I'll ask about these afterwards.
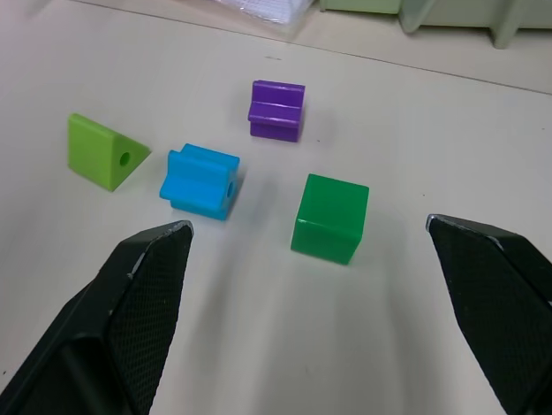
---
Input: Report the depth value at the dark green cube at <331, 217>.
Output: About 14.8 centimeters.
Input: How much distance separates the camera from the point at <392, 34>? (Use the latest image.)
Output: About 28.4 centimeters.
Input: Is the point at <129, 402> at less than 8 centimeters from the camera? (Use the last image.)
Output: Yep.
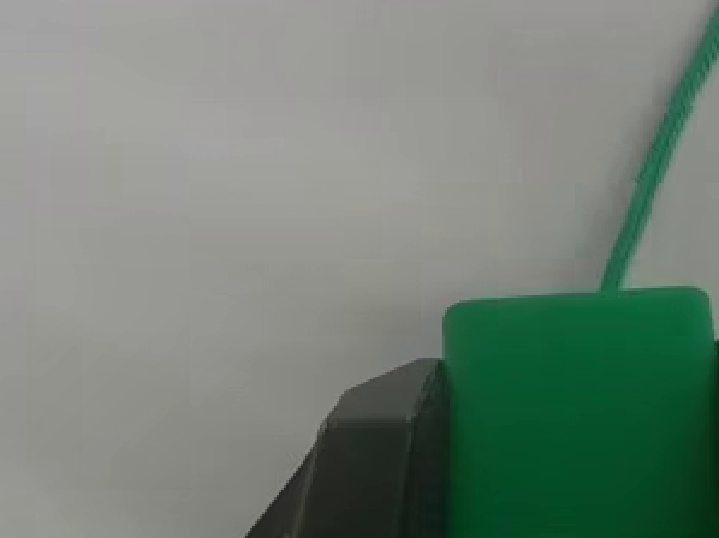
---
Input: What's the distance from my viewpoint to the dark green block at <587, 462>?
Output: About 8.7 centimeters.
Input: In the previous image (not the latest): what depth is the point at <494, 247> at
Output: About 7.3 centimeters.
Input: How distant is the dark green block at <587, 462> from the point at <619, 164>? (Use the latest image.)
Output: About 5.4 centimeters.
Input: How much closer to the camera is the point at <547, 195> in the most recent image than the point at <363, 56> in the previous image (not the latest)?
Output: 13.5 centimeters.
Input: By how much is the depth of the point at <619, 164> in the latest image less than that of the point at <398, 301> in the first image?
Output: 2.6 centimeters.
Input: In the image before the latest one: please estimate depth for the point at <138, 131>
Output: About 20.4 centimeters.
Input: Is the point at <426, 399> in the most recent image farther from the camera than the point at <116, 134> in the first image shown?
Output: Nope.
